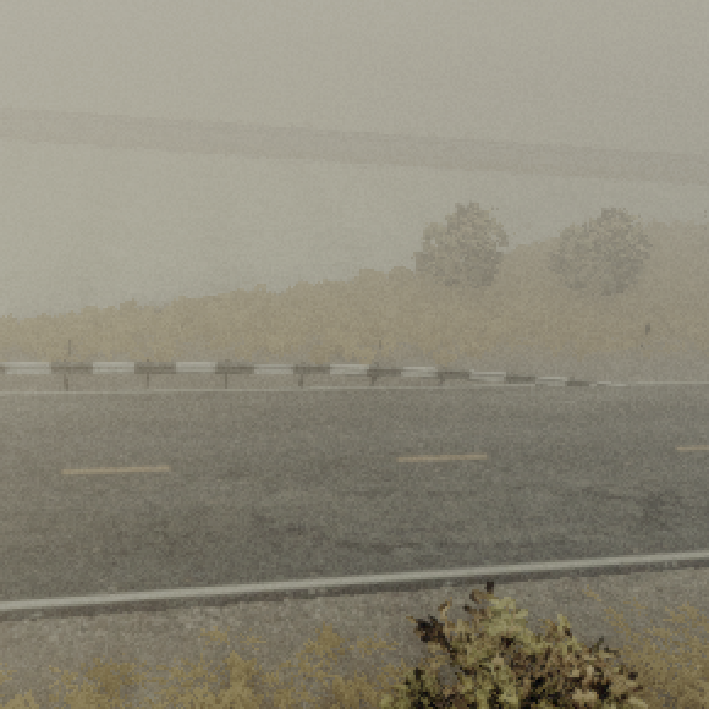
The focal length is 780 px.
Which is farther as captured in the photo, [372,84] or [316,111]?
[372,84]

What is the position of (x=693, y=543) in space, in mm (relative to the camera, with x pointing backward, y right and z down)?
(-16776, 7104, 4028)

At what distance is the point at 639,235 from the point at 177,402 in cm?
1856

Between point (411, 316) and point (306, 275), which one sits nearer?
point (411, 316)

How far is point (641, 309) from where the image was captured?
29.9 meters

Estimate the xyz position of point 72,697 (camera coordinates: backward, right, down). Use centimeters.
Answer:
(-1134, -425, 516)

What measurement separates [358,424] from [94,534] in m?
7.13

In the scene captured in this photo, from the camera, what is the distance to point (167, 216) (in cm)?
3488

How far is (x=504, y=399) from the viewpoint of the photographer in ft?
70.6

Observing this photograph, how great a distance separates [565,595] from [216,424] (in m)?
8.62

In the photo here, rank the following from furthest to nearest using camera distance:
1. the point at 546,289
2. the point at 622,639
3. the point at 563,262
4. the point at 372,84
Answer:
the point at 372,84 → the point at 563,262 → the point at 546,289 → the point at 622,639

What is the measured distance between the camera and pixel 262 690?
477 inches

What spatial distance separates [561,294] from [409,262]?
6270mm

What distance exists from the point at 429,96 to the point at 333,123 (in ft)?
69.5

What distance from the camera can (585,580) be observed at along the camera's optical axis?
1548cm

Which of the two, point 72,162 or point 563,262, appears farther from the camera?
point 72,162

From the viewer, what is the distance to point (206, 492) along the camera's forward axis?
1602 centimetres

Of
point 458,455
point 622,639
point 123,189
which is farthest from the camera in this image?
point 123,189
